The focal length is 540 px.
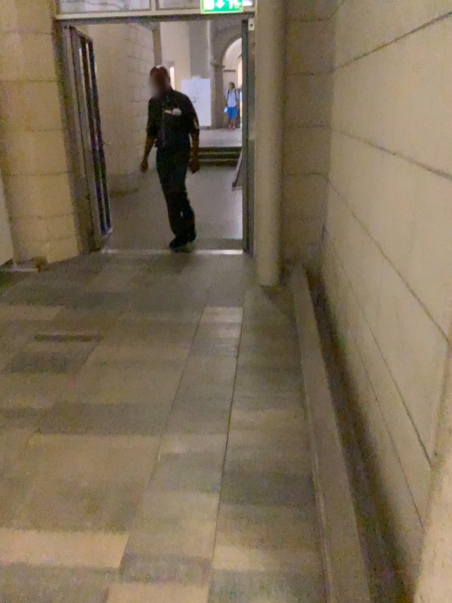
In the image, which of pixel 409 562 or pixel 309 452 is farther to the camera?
pixel 309 452

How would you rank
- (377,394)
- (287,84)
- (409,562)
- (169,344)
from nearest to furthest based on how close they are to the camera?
(409,562)
(377,394)
(169,344)
(287,84)

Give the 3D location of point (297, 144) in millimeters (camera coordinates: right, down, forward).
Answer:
(636, -1396, 4755)

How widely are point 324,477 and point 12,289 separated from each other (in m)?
3.23

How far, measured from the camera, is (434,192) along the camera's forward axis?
147 centimetres

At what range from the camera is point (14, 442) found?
2444 mm

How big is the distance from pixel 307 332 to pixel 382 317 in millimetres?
1270

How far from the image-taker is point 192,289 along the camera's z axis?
14.4 feet

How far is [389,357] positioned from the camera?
6.65ft

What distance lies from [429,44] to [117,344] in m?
2.52

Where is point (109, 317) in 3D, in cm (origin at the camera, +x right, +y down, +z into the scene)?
(-84, 11, 387)

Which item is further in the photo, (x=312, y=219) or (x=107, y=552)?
(x=312, y=219)

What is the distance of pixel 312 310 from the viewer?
3.87 m

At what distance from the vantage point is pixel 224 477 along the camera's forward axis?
220cm

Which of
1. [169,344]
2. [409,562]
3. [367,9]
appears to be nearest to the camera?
[409,562]

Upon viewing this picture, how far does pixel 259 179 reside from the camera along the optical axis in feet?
13.7

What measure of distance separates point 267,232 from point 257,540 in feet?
9.14

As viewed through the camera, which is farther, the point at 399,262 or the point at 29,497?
the point at 29,497

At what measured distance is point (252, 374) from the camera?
3.03 meters

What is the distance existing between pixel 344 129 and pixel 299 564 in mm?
2378

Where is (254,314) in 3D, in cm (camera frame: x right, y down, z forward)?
(21, 10, 386)

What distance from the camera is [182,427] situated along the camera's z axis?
2549mm

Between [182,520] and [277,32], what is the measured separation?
3.34 m
